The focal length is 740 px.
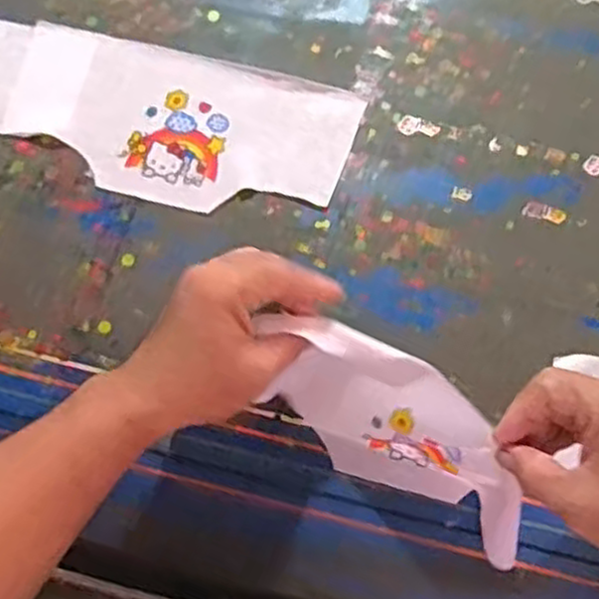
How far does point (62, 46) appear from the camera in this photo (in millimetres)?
686

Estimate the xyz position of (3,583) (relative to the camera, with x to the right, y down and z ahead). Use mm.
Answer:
(-166, 161, 417)

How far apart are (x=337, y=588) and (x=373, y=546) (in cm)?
4.2

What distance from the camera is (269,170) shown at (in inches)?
24.59

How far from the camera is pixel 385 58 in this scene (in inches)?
25.69

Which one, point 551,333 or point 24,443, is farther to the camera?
point 551,333

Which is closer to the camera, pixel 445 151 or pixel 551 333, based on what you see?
pixel 551 333

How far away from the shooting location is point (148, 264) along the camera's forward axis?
0.61 meters

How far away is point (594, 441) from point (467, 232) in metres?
0.25

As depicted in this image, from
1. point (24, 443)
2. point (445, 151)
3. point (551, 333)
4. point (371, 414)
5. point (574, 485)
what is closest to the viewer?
point (574, 485)

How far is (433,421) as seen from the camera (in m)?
0.46

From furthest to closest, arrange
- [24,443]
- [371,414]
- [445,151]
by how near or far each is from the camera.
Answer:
[445,151]
[371,414]
[24,443]

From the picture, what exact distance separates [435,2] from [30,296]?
1.347 feet

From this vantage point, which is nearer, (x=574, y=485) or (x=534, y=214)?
(x=574, y=485)

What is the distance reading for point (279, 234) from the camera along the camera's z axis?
605mm

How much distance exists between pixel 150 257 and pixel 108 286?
1.55 inches

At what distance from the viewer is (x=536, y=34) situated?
2.098ft

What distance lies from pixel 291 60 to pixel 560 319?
31.1 centimetres

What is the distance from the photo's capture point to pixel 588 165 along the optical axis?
0.59m

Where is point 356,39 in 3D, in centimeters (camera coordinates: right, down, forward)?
(5.1, -21.3, 66.1)

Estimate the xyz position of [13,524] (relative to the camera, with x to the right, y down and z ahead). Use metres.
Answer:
(-0.158, 0.127, 0.417)

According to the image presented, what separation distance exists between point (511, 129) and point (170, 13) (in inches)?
12.08

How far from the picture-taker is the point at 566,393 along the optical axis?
393 millimetres
